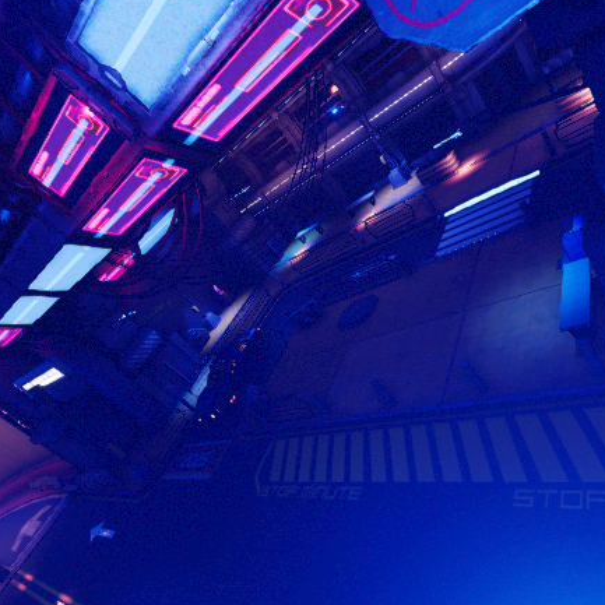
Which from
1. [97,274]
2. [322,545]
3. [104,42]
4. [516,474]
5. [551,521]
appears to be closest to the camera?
[104,42]

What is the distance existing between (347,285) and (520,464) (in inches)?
573

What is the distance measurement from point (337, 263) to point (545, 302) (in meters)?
15.0

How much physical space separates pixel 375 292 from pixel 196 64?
1395 centimetres

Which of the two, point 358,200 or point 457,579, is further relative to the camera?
point 358,200

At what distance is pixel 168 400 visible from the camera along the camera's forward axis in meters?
25.8

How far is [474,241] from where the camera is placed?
17898 mm

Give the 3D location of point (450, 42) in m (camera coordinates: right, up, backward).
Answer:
(1.79, 3.08, -5.63)

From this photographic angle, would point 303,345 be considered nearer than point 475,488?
No

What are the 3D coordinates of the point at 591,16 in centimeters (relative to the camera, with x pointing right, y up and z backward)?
(449, 439, -725)

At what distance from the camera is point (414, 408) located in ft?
41.2

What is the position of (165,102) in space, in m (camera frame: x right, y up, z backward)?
(-2.38, 3.44, -8.21)

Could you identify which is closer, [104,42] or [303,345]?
[104,42]

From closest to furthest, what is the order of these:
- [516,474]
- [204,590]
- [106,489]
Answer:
[516,474]
[204,590]
[106,489]

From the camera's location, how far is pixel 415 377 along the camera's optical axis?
13551 millimetres

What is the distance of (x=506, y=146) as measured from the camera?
22333 mm

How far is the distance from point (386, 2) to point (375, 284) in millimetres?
15286

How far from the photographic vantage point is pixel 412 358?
567 inches

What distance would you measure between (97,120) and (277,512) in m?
11.3

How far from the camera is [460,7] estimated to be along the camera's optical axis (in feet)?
17.6

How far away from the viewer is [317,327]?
21.1 m

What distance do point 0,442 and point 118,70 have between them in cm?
3393

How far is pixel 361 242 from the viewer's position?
25.9 m
